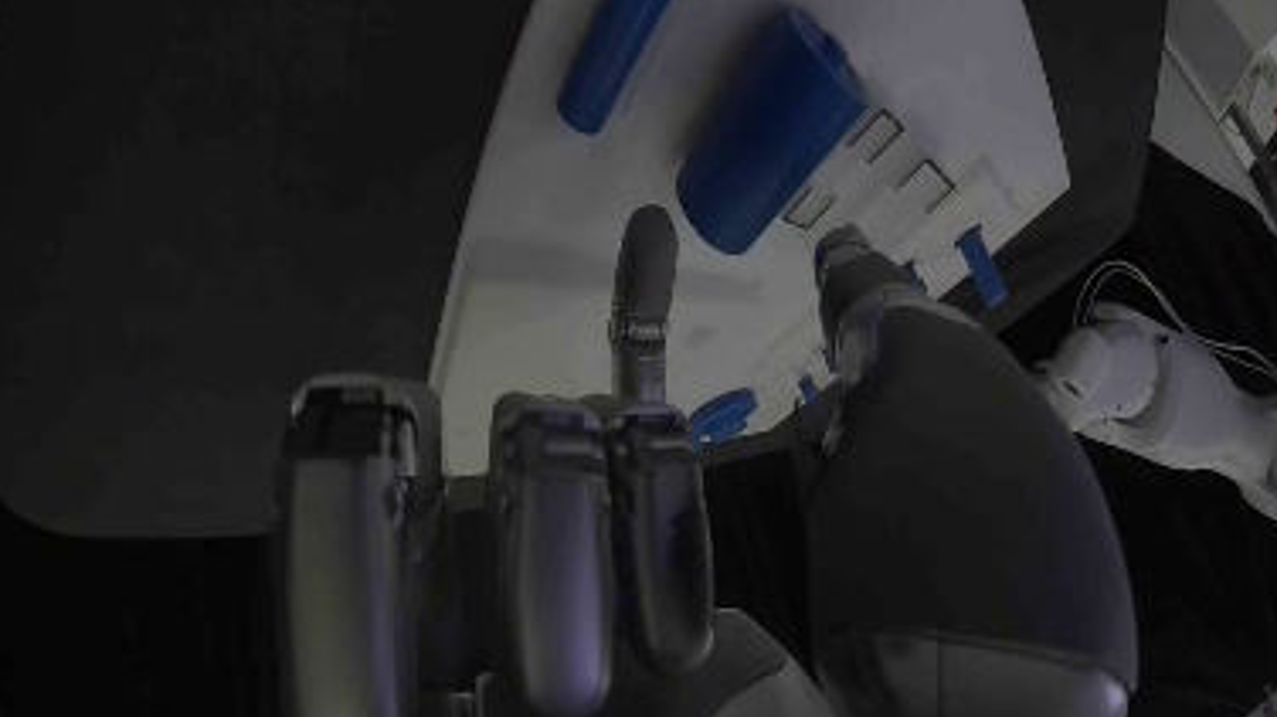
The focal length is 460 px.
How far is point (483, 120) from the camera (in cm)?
11.4
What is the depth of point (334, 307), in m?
0.138
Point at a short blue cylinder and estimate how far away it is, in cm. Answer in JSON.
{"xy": [796, 93], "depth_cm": 11.2}
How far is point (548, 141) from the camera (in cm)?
12.4
